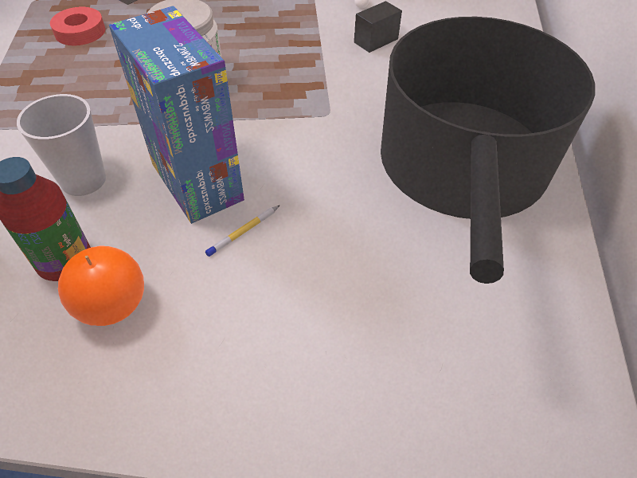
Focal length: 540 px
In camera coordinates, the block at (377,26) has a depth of 0.730 metres.
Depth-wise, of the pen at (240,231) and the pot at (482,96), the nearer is the pen.
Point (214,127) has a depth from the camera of 0.487 metres.
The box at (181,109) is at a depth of 0.455 metres.
